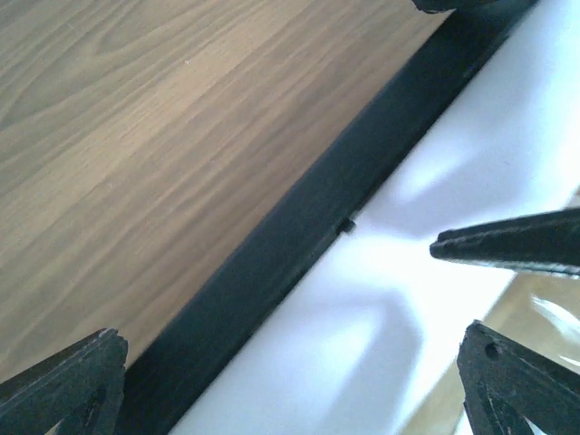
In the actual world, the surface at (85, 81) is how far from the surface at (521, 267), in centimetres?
15.8
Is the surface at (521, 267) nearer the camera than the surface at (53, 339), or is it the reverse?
surface at (521, 267)
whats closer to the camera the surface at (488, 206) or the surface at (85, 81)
surface at (488, 206)
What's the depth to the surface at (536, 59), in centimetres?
12.6
